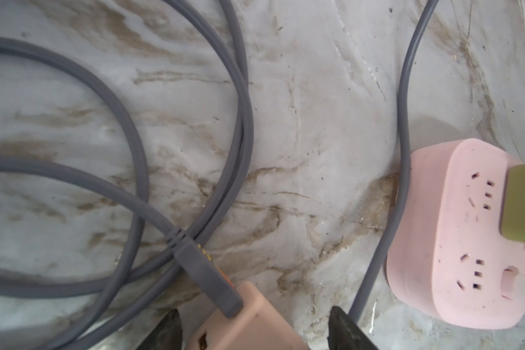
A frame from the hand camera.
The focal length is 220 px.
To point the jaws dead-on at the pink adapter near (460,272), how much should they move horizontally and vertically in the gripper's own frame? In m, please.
Right by 0.108 metres, up by 0.004 metres.
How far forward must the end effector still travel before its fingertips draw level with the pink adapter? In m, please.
Approx. 0.021 metres.
